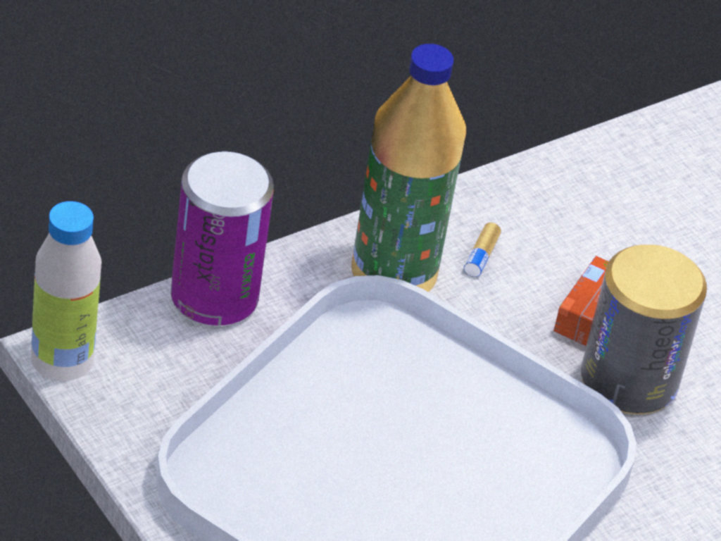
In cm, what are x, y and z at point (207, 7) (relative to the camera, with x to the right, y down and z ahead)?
(-20.8, -35.7, 381.8)

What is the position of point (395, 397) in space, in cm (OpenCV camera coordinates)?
(2.5, 9.2, 204.6)

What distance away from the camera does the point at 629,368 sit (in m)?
2.028

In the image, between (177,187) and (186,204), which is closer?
(186,204)

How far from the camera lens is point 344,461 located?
199.6 centimetres

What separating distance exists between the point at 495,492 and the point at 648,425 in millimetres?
140

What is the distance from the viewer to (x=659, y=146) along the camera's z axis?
2.280m

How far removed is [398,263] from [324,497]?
0.694 ft

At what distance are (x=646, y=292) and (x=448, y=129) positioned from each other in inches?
7.23

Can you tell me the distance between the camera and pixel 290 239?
2154mm

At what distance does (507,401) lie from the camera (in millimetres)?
2056

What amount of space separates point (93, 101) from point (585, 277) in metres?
1.636

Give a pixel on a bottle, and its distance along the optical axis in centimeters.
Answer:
(411, 175), 203.0 centimeters

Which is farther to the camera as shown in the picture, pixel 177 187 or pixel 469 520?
pixel 177 187

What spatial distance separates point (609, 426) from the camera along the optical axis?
204.4 centimetres

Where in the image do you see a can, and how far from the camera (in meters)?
[221, 238], 2.009 meters

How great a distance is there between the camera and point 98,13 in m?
3.782

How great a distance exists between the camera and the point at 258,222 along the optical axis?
79.26 inches

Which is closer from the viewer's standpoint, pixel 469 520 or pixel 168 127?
pixel 469 520
